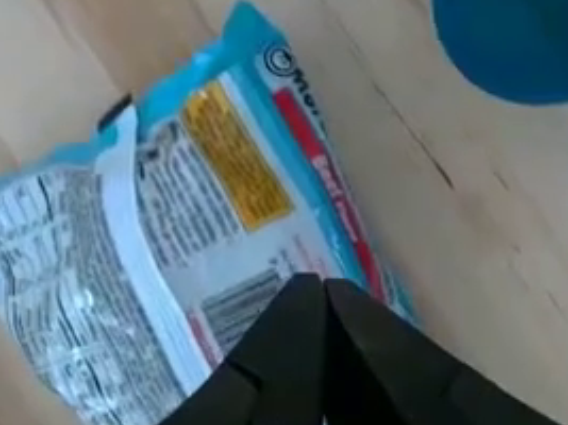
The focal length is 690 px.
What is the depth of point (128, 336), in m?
0.179
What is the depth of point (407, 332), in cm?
8.2
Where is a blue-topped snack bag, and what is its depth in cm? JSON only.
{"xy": [135, 245], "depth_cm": 17.5}
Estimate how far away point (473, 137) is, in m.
0.194
